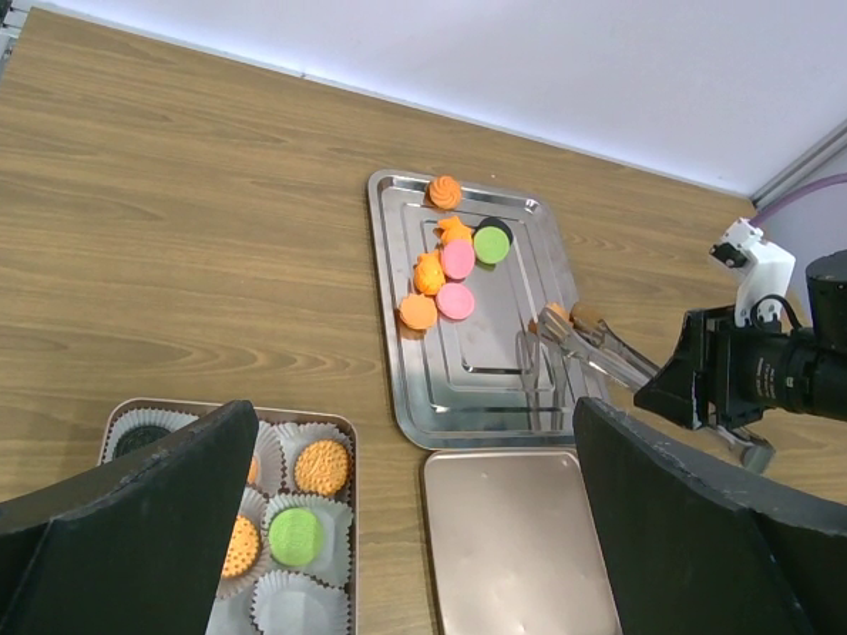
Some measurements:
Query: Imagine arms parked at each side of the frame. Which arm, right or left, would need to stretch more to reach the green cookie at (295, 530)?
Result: right
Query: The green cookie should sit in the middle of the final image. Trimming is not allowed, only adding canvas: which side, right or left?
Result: left
